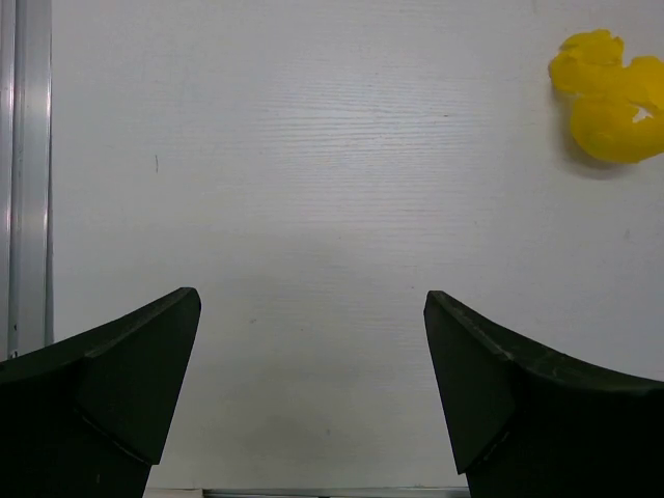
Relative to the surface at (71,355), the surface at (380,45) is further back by 0.224 metres.
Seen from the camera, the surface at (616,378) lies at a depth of 0.071 metres.
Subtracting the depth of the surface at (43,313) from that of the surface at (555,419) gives -0.247 metres.
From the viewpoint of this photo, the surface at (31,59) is 0.304 metres away.
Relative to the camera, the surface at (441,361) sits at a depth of 0.130 metres.
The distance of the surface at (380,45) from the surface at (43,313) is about 0.331 metres.
